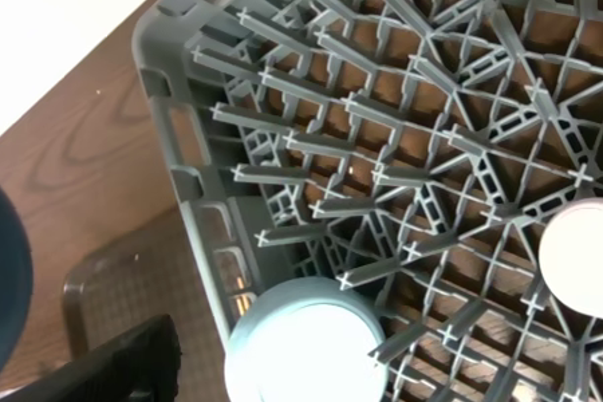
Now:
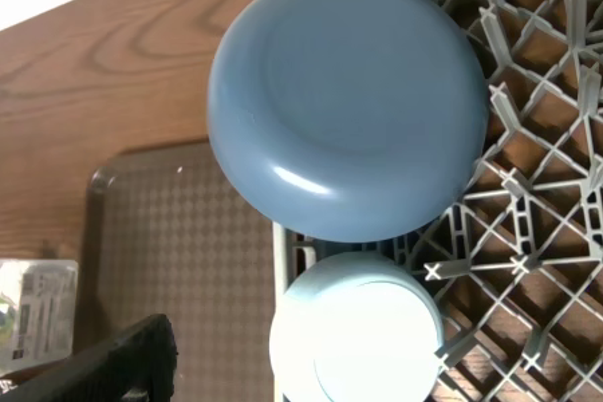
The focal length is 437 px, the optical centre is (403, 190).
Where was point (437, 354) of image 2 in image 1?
[370, 354]
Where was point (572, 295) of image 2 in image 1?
[490, 259]
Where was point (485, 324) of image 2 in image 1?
[432, 310]
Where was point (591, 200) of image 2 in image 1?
[482, 167]
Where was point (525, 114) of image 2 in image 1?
[405, 108]
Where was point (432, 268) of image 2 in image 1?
[343, 278]
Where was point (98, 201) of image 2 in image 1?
[75, 310]
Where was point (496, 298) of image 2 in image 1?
[427, 284]
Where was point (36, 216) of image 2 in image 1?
[28, 341]
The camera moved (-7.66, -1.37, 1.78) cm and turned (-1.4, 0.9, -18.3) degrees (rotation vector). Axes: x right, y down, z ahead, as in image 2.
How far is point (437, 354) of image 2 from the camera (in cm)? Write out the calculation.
Same point in image 1: (370, 354)
Lens distortion: small
Corrected for the turn = (370, 354) rotated by (1.4, -0.9, 18.3) degrees = (316, 323)
Shift in x = 316 - 437 = -121 px
Pixels from centre = 316 - 403 = -87 px
Depth = (focal length · move right - pixels from centre · move ahead) / shift = (437 · (-7.66) - (-87) · 1.78) / (-121) = (-3347.42 - (-154.86)) / (-121) = -3192.56 / (-121) = 26.4 cm
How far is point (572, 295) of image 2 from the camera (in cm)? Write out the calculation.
Same point in image 1: (490, 259)
Lens distortion: small
Corrected for the turn = (490, 259) rotated by (1.4, -0.9, 18.3) degrees = (458, 271)
Shift in x = 458 - 572 = -114 px
Pixels from centre = 458 - 403 = 55 px
Depth = (focal length · move right - pixels from centre · move ahead) / shift = (437 · (-7.66) - 55 · 1.78) / (-114) = (-3347.42 - 97.9) / (-114) = -3445.32 / (-114) = 30.2 cm
